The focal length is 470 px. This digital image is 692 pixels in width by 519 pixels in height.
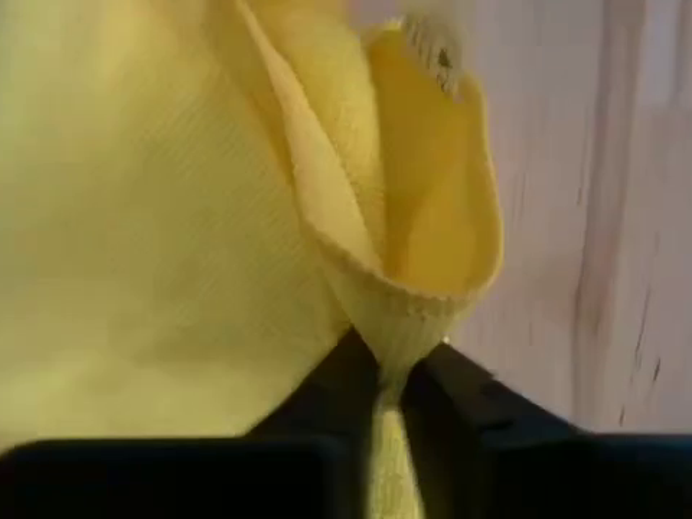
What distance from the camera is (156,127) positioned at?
11.4 centimetres

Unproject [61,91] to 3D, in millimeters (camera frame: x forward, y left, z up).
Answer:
(113, 69, 41)

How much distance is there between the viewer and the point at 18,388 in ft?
0.39

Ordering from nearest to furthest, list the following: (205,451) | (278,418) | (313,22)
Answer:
1. (205,451)
2. (278,418)
3. (313,22)

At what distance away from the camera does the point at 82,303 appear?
0.12 metres

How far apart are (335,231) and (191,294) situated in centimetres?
4.1

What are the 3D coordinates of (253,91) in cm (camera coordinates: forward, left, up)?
(11.3, 2.2, 4.0)

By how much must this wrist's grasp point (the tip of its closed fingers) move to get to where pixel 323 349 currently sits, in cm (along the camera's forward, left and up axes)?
(0.9, 1.7, -0.4)

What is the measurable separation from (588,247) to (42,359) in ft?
0.48

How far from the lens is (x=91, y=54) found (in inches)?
4.43

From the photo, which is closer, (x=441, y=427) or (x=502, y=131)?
(x=441, y=427)

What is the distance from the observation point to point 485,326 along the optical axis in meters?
0.13

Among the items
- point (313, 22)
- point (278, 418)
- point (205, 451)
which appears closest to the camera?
point (205, 451)

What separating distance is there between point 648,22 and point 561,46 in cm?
2.3

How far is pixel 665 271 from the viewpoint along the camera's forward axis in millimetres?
126

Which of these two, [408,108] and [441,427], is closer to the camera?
[441,427]

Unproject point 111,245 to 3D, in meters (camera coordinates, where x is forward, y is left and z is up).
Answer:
(0.117, 0.059, 0.003)

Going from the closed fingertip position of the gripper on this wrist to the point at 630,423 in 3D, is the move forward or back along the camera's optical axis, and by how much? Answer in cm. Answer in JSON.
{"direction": "forward", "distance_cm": 2.0}

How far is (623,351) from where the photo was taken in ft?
0.42

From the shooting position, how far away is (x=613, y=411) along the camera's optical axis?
129 millimetres

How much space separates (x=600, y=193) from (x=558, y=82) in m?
0.03

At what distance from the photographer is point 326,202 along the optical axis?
10.8 cm

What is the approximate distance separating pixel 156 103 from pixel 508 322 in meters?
0.11

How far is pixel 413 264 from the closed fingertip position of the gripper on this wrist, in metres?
0.02

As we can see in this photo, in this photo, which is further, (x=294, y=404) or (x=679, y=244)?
(x=679, y=244)

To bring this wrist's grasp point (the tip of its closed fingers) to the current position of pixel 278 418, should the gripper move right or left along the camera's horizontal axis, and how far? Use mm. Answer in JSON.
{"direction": "left", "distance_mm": 20}

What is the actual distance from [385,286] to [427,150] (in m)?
0.04
